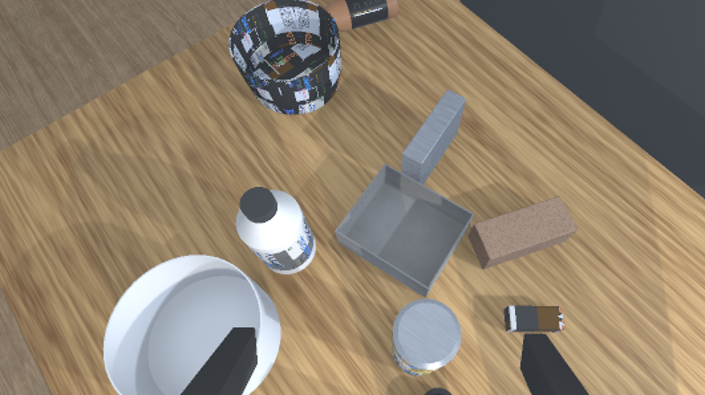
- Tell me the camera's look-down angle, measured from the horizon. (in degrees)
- 65°.
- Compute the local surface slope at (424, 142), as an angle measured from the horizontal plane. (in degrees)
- 1°.
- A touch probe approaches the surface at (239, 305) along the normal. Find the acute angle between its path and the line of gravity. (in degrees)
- 0°.
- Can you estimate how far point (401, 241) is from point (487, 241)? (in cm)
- 10.0cm.
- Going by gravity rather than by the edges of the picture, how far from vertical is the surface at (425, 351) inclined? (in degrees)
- 90°.
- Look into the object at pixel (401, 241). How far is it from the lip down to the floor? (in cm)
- 3.9cm.
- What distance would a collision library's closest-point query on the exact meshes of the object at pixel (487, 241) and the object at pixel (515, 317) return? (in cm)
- 4.8cm.
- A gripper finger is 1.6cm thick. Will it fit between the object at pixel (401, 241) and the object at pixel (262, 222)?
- Yes.
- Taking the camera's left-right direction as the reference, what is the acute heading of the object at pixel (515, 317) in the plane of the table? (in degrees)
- 3°.
